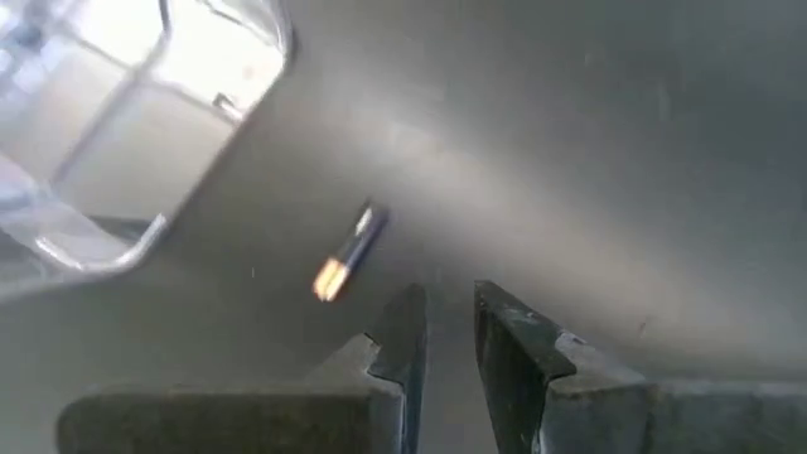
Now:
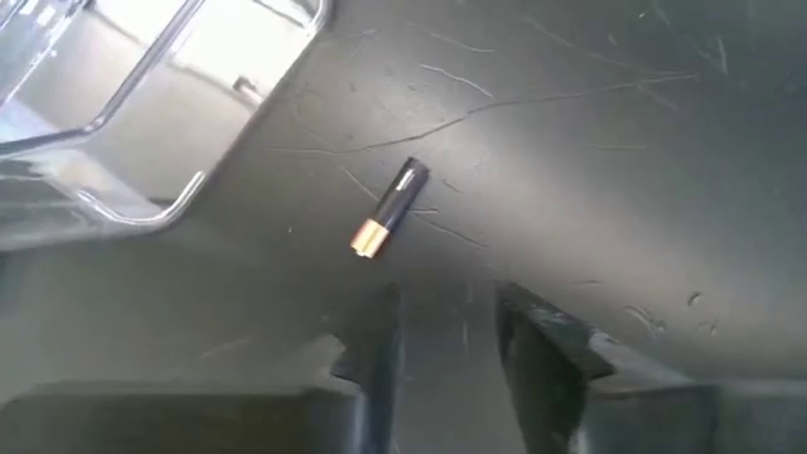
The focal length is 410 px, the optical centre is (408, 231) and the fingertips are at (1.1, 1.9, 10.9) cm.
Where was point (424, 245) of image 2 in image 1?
[388, 280]
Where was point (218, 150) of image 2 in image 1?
[194, 174]
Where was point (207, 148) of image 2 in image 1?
[184, 170]
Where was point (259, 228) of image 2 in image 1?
[224, 267]
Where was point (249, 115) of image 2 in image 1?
[226, 133]
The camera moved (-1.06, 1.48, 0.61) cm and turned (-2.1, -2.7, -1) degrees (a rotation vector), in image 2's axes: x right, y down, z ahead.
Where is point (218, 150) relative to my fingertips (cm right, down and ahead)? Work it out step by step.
In image 1: (194, 174)
Lens distortion: small
With the camera's turn undone = (194, 174) rotated by (2.1, 2.7, 1) degrees = (218, 157)
Parallax in y = 157 - 150 = 7 px, too small to triangulate
Depth ≈ 17.1 cm
Right of the camera = (x - centre x) · depth / focal length = (218 - 408) · 17.1 / 410 = -7.9 cm
Down from the camera = (y - centre y) · depth / focal length = (150 - 231) · 17.1 / 410 = -3.4 cm
Offset = (right, down, depth) - fingertips = (-7.9, -3.4, 17.1) - (1.1, 1.9, 10.9) = (-9.0, -5.3, 6.2) cm
Would the fingertips close on that exact spot? no
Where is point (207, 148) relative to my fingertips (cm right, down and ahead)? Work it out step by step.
In image 1: (184, 170)
Lens distortion: small
With the camera's turn undone = (184, 170) rotated by (2.1, 2.7, 1) degrees = (208, 153)
Parallax in y = 153 - 148 = 5 px, too small to triangulate
Depth ≈ 17.1 cm
Right of the camera = (x - centre x) · depth / focal length = (207 - 408) · 17.1 / 410 = -8.4 cm
Down from the camera = (y - centre y) · depth / focal length = (148 - 231) · 17.1 / 410 = -3.5 cm
Offset = (right, down, depth) - fingertips = (-8.4, -3.5, 17.1) - (1.1, 1.9, 10.9) = (-9.5, -5.4, 6.2) cm
Would the fingertips close on that exact spot? no
